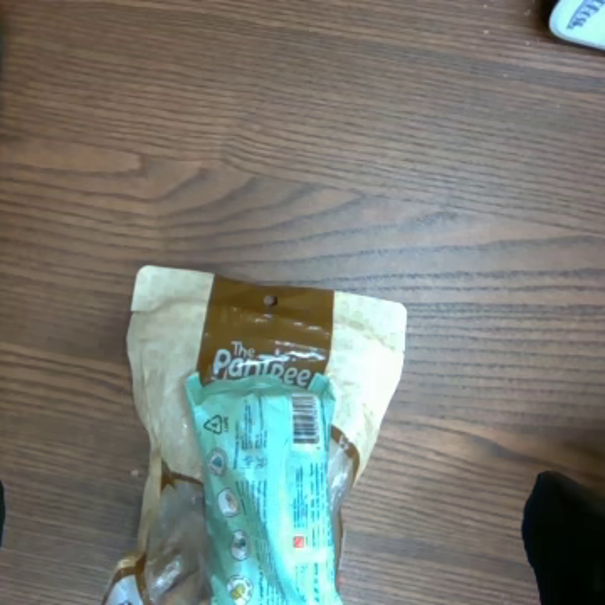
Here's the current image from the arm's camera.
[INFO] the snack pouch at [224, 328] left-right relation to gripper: Left.
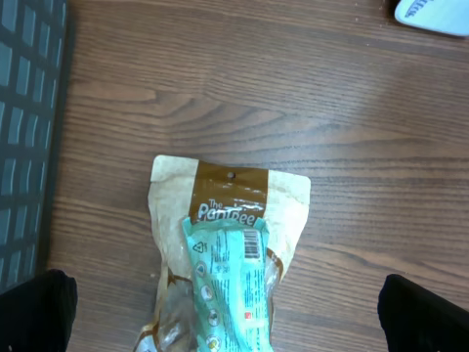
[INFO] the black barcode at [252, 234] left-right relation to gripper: Right.
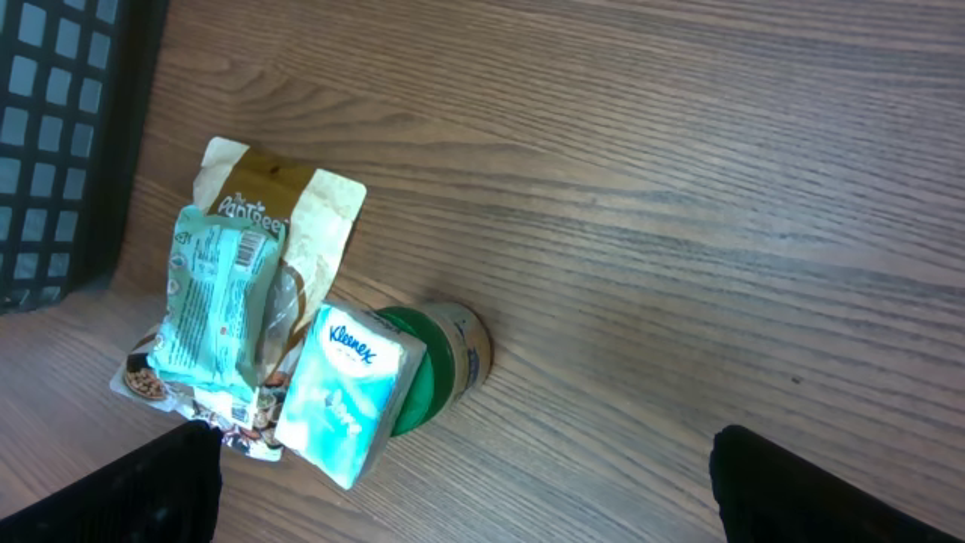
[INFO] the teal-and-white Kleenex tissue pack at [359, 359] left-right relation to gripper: Left.
